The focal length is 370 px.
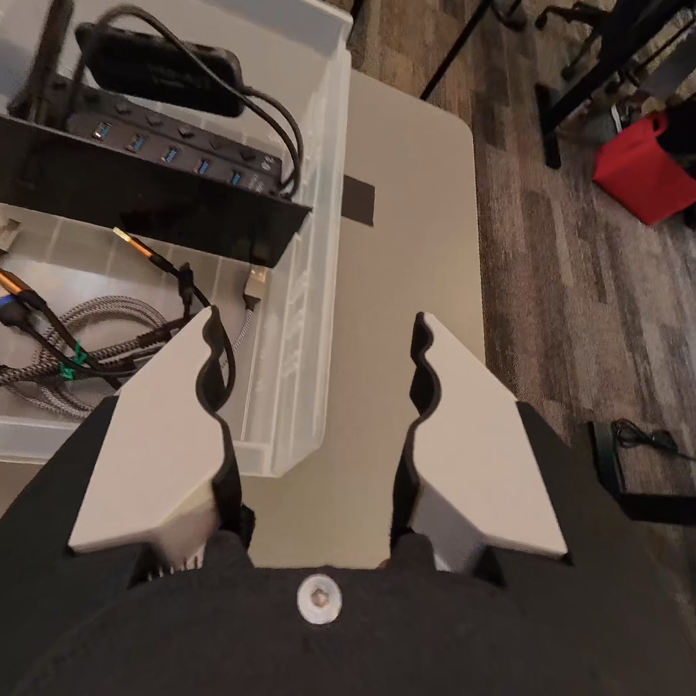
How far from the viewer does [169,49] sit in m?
0.229

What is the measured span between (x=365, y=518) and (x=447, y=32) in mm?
2453

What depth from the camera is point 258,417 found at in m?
0.239

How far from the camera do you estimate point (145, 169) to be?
188mm

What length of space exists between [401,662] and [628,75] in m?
3.417

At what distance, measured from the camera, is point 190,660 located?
4.3 cm

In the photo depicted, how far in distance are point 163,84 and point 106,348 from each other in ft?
0.633

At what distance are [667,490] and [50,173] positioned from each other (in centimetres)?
198.6

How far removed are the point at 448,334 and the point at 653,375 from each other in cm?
200.9

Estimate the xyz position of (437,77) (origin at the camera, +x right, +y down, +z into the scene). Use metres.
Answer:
(0.316, -0.988, 1.372)

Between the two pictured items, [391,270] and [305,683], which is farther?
[391,270]

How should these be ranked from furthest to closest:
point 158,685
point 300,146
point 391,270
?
1. point 391,270
2. point 300,146
3. point 158,685

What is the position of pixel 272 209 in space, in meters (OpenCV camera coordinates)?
(-0.046, -0.082, 0.214)

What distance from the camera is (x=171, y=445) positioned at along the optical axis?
0.074 m

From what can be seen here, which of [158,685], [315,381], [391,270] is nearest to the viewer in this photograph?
[158,685]

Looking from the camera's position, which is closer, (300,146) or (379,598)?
(379,598)

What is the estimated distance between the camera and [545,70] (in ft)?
7.237

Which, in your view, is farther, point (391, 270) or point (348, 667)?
point (391, 270)

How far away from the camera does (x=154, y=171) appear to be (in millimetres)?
189

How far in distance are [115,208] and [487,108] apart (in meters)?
2.104

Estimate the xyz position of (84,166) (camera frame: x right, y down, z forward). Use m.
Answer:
(-0.143, -0.098, 0.186)

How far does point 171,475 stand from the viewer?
0.222 ft

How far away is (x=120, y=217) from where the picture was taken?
22.3 centimetres
